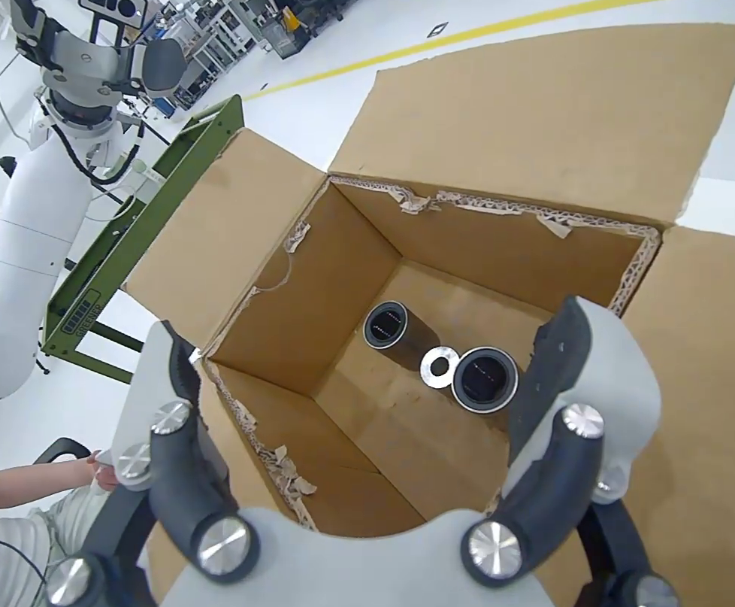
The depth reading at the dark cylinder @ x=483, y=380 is 27.1 cm.
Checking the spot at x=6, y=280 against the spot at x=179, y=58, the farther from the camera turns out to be the spot at x=6, y=280.
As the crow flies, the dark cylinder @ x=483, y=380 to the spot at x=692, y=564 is 17.3 cm.
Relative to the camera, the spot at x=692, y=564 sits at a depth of 10.1 cm.
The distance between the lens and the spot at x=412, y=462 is 33.6 cm.
